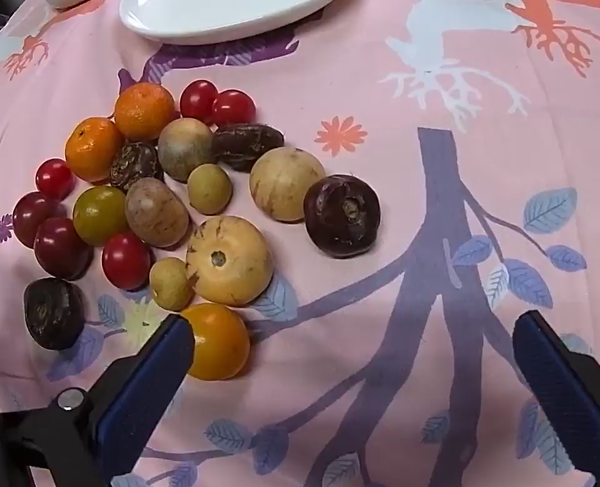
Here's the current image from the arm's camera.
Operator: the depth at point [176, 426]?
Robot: It's about 0.183 m away.
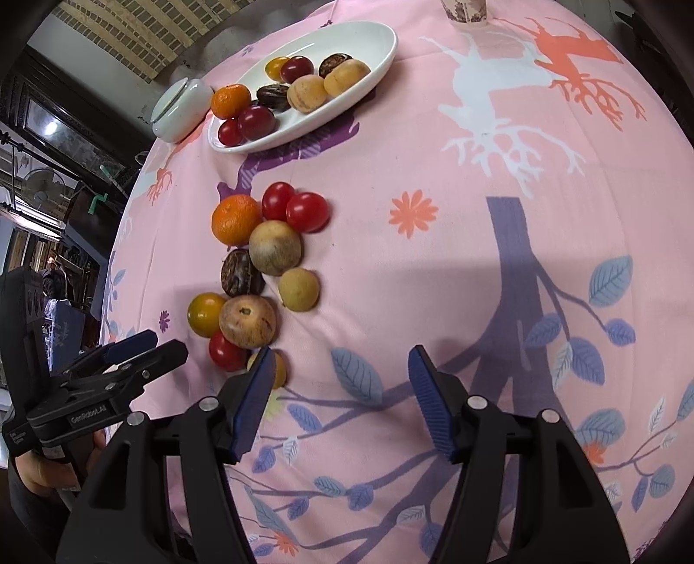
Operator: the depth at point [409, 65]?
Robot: It's about 0.204 m away.
